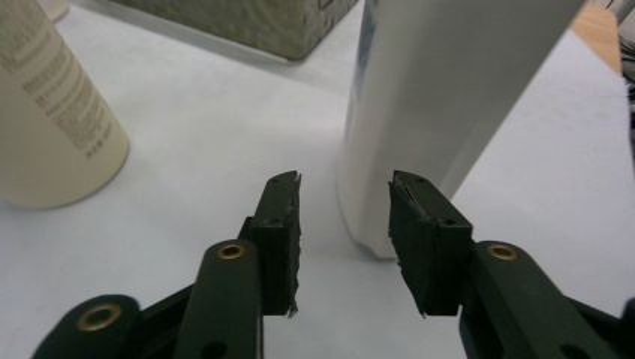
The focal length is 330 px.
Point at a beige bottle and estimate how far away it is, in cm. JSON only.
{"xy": [51, 118], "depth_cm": 16.1}
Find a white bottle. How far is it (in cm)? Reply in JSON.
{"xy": [448, 96], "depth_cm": 10.0}
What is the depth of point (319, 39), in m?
0.291
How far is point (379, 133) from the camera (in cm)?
12.5
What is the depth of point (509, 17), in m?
0.079
